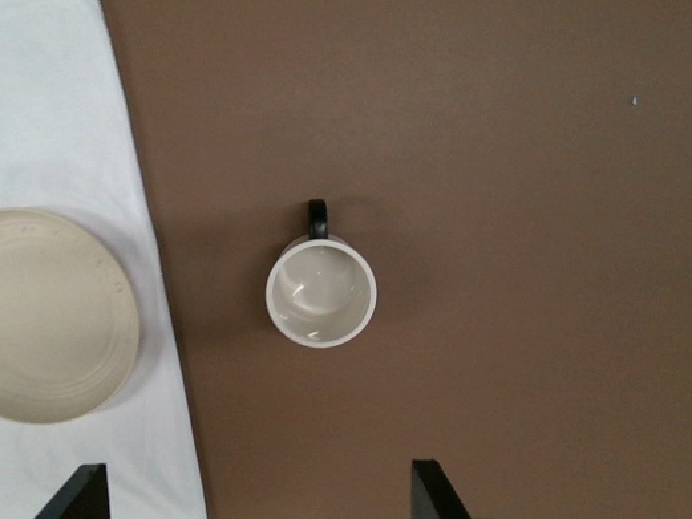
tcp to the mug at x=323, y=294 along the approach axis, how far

around 36.7 cm

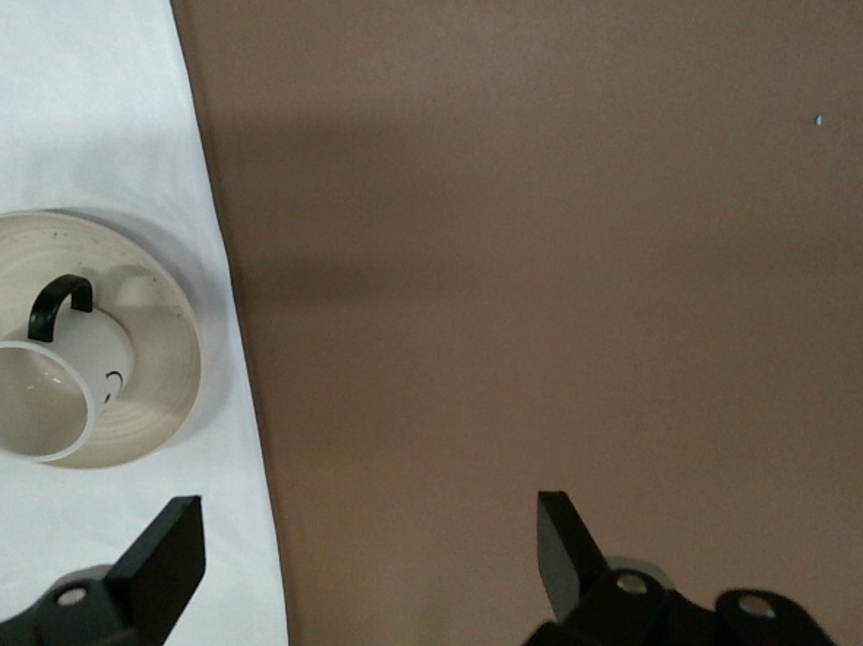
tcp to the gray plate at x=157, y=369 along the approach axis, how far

around 31.7 cm

